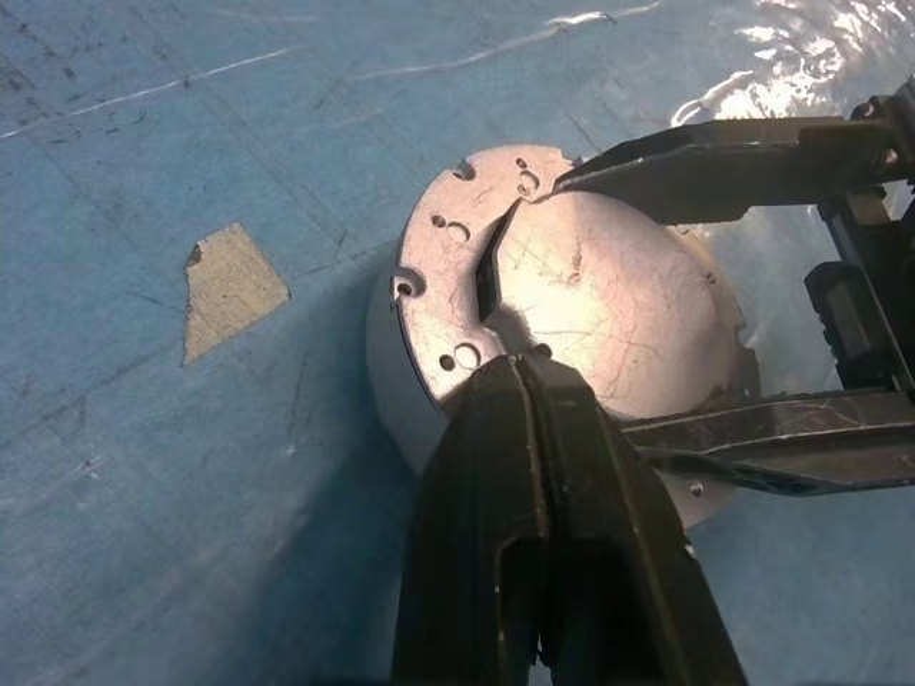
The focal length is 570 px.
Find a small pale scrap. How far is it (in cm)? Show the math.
Position in the image: (233, 285)
Opposite edges: (190, 258), (240, 331)
Size in pixels = sqrt((240 - 190)^2 + (331 - 258)^2) = 88 px
Actual size: about 2.1 cm
Distance from the camera = focal length * actual size / size in pixels = 570 * 2.1 / 88 = 13.6 cm
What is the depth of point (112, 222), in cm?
12.6
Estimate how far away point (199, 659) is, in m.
0.100
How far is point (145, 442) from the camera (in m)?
0.110
